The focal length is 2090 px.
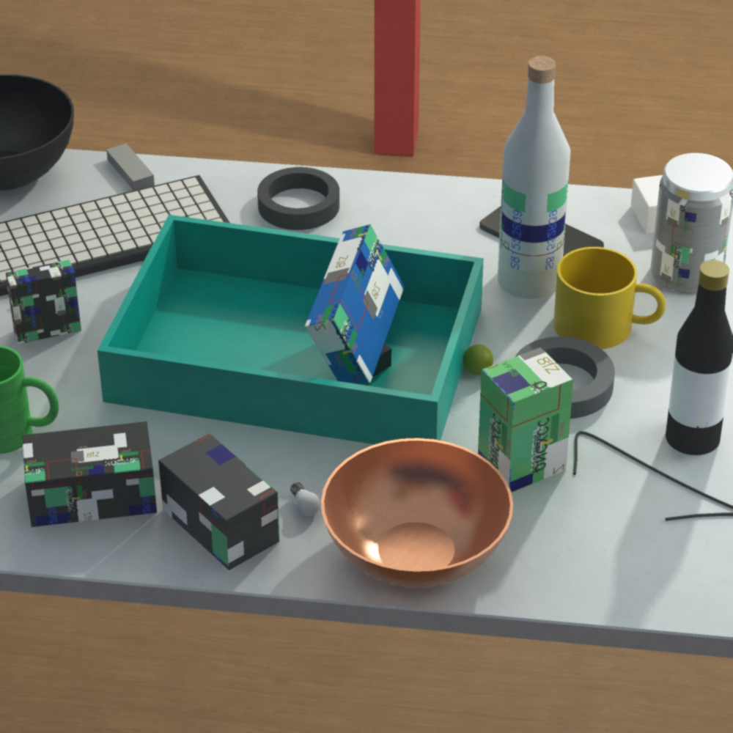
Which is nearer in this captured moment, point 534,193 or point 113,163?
point 534,193

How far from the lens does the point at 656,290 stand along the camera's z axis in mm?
2378

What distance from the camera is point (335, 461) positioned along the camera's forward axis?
225.8 cm

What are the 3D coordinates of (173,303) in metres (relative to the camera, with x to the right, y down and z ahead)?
(-0.228, -0.074, 2.465)

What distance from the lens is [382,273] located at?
237.7cm

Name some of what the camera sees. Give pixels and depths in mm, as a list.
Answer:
- keyboard (102,229): 2556 mm
- bulb (305,500): 2178 mm

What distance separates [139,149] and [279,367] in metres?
1.60

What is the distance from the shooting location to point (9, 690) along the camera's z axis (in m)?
2.88

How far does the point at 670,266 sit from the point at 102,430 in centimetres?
71.1

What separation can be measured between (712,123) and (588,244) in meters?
1.49

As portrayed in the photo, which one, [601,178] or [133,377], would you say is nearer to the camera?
[133,377]

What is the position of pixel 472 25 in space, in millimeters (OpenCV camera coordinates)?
(214, -690, 4232)

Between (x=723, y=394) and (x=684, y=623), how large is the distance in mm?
276

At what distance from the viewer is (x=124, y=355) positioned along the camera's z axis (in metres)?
2.28

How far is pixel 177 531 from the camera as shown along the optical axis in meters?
2.18

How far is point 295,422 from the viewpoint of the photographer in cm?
228.5

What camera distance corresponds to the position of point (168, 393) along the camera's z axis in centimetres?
230.3
